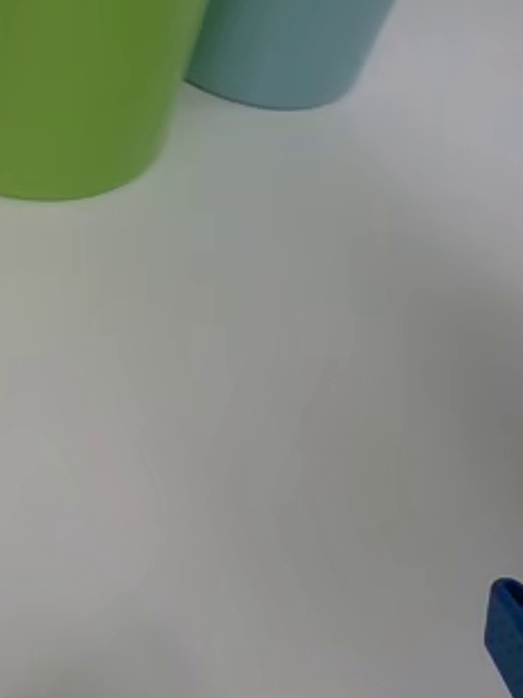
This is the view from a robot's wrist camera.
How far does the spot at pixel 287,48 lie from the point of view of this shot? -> Its depth is about 0.491 m.
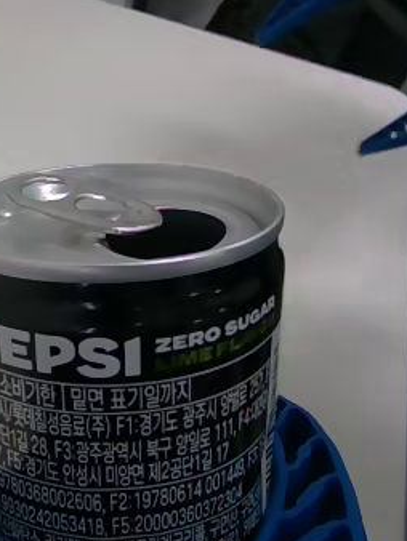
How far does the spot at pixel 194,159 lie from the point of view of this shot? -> Its depth is about 0.623 m.
